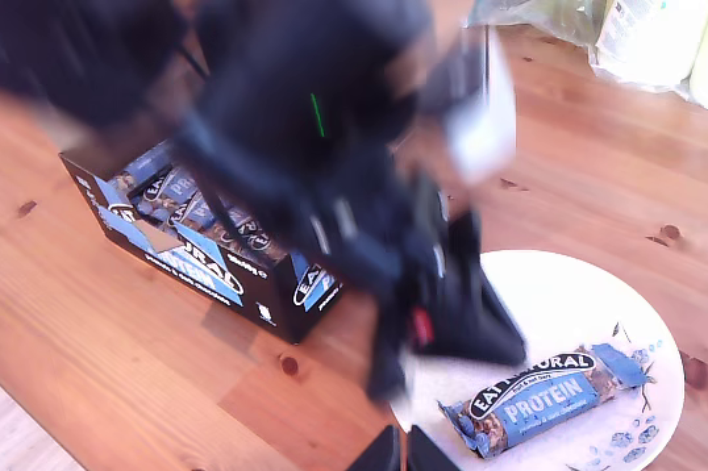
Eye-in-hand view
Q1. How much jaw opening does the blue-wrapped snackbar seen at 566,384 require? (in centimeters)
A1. 3.9 centimeters

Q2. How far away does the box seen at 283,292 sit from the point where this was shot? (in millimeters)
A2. 407 millimeters

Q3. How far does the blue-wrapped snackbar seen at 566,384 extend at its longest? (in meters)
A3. 0.131 meters

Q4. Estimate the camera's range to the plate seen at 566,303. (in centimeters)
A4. 44.7 centimeters

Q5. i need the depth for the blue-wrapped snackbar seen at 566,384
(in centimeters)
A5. 38.8 centimeters

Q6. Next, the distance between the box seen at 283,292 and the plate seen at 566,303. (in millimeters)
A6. 209 millimeters

